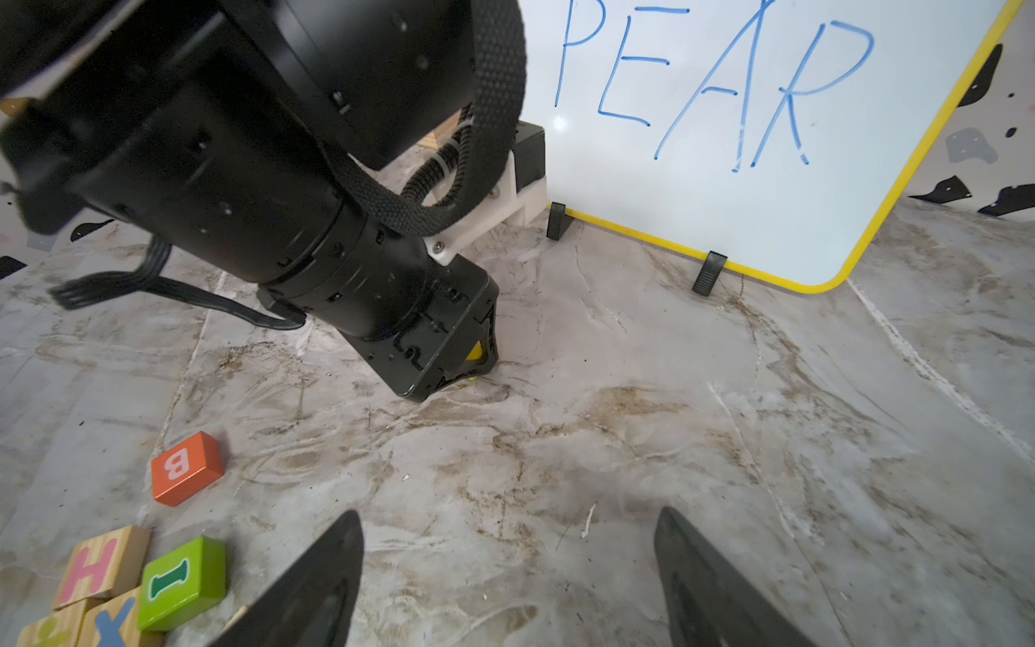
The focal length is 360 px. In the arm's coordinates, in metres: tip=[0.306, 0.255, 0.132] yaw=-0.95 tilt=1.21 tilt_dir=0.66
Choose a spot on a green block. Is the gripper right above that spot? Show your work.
Green block: at (185, 578)
Where the gripper would land: (530, 599)
Offset right in the picture ≈ -0.173 m
Offset up in the picture ≈ 0.006 m
Picture right, in the arm's axes = (cos(yaw), sin(yaw)) = (cos(-0.95), sin(-0.95)) = (0.582, -0.813)
Picture up, in the arm's axes = (-sin(yaw), cos(yaw)) = (0.813, 0.582)
Move = offset right * picture right + offset up * picture up = -0.173 * (0.582, -0.813) + 0.006 * (0.813, 0.582) = (-0.096, 0.144) m
Target = tip + move = (0.306, 0.255) + (-0.096, 0.144) = (0.210, 0.399) m
Length of the move = sqrt((-0.096)^2 + 0.144^2) = 0.173 m
Lined up (within 0.02 m)? 0.173 >= 0.02, so no
